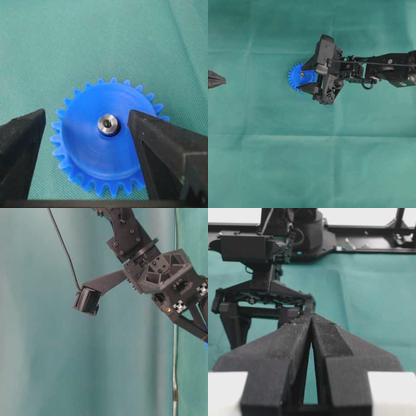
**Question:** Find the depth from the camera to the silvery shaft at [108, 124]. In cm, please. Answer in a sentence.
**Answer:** It's about 17.0cm away.

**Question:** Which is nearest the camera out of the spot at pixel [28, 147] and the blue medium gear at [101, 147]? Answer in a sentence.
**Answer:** That would be the spot at pixel [28, 147].

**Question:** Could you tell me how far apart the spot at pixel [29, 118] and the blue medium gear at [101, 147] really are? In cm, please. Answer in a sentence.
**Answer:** I get 5.2cm.

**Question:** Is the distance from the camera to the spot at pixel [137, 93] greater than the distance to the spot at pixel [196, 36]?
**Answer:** no

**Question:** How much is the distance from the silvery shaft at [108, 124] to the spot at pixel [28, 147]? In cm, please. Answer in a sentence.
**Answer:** That's roughly 5.7cm.

